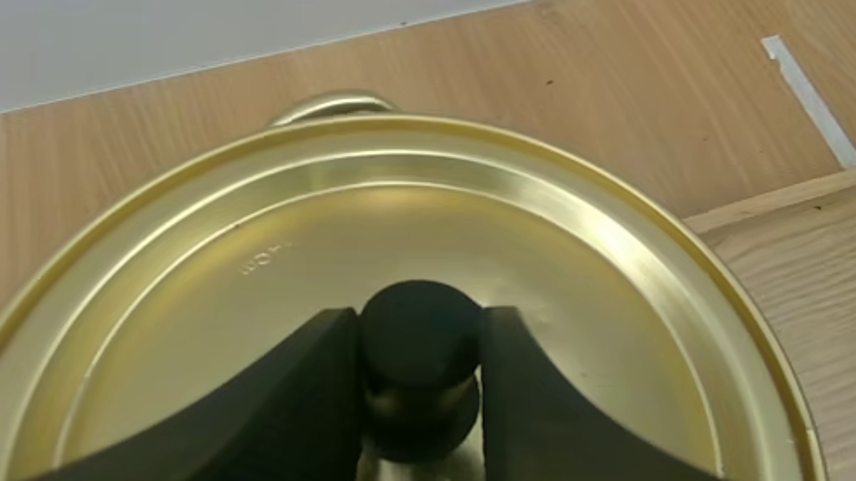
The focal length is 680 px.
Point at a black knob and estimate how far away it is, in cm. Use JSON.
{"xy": [419, 342], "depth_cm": 11.9}
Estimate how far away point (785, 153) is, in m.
0.33
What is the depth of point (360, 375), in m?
0.12
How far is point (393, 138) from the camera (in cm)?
18.3
